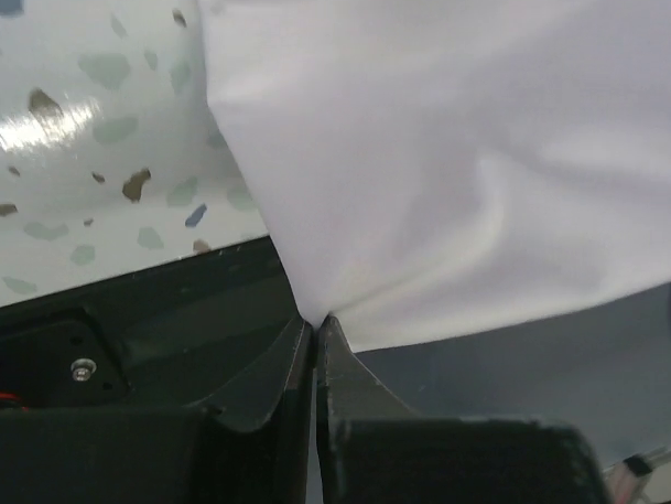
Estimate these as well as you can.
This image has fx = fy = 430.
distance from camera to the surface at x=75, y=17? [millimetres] 175mm
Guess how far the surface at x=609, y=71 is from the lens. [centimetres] 21.7cm
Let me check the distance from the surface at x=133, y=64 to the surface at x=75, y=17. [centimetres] 2.6cm
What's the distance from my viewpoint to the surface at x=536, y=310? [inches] 6.8in
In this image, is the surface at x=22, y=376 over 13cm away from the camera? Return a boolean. true
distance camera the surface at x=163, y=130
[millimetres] 208mm
